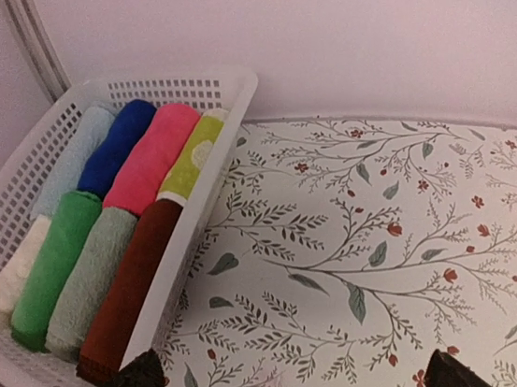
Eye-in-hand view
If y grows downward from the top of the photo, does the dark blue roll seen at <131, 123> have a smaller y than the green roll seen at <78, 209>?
yes
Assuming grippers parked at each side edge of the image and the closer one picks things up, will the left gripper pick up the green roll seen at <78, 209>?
yes
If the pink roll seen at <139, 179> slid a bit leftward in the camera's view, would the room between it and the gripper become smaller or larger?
larger
